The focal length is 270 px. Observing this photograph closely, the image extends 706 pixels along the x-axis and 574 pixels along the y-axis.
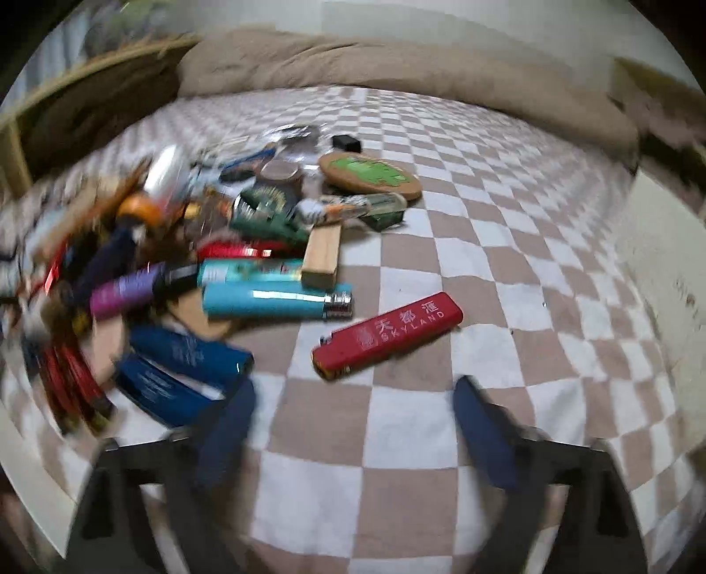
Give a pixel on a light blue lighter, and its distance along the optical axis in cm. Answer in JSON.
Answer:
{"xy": [274, 305], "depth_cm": 13.4}

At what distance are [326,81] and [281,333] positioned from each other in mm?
946

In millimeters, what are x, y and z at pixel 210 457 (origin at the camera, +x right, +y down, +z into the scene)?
(-42, 44, 62)

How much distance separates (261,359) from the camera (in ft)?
0.404

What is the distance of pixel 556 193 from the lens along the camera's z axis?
29.5 centimetres

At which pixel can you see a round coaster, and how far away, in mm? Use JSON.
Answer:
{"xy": [371, 175], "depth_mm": 214}

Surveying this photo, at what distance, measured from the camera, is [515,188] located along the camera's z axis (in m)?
0.278

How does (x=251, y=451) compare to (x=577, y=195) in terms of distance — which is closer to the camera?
(x=251, y=451)

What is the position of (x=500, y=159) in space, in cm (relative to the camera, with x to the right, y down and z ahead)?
(23.2, -23.1, 34.7)

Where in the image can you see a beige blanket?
(397, 66)

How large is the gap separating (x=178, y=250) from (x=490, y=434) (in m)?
0.204

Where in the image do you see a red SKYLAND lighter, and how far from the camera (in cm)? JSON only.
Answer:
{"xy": [388, 336], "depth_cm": 12.6}

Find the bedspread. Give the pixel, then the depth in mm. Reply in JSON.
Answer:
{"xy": [486, 265], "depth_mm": 174}

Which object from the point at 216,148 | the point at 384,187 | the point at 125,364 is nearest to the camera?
the point at 125,364

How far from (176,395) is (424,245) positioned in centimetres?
17.5

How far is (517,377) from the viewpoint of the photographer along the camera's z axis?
0.386 ft

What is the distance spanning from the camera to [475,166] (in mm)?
306

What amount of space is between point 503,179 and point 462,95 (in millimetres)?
648

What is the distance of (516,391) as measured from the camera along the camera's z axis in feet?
0.369

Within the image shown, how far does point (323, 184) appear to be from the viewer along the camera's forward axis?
23.1 centimetres

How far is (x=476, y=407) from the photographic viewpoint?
0.087 metres

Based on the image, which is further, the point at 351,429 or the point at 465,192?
the point at 465,192
